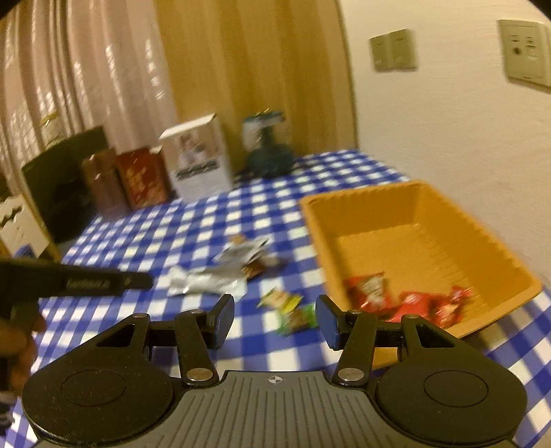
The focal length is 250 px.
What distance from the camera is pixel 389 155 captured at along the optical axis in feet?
1.942

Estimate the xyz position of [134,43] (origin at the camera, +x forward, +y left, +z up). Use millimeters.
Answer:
(1043, 838, 1167)

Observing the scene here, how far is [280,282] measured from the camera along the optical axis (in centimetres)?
33.5

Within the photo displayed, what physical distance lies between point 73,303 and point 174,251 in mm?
225

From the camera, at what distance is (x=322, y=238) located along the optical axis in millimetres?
284

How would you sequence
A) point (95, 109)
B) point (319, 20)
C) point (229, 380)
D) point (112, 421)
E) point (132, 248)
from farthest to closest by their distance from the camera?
point (95, 109) > point (319, 20) > point (132, 248) > point (229, 380) > point (112, 421)

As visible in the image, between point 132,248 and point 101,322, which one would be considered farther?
point 132,248

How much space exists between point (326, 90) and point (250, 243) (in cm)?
56.5

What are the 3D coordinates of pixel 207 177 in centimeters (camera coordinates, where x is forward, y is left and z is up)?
(60.0, 16.1, 14.6)

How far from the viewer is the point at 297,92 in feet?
2.128

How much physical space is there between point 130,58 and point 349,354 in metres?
1.763

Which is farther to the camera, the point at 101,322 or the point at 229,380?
the point at 101,322

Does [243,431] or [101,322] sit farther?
[101,322]

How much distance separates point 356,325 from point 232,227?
41.8 centimetres

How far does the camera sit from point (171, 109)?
133.1 cm

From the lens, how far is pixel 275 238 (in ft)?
1.388

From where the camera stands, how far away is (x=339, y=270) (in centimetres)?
32.8

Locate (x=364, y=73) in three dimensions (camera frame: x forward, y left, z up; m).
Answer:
(0.564, -0.246, 0.446)

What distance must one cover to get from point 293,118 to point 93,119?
1.411 metres

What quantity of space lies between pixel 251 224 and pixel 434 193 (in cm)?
32.2

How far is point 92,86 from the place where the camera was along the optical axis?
1.118 metres

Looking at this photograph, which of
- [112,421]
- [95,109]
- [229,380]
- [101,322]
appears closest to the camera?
[112,421]

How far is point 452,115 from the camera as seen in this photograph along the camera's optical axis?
0.329m
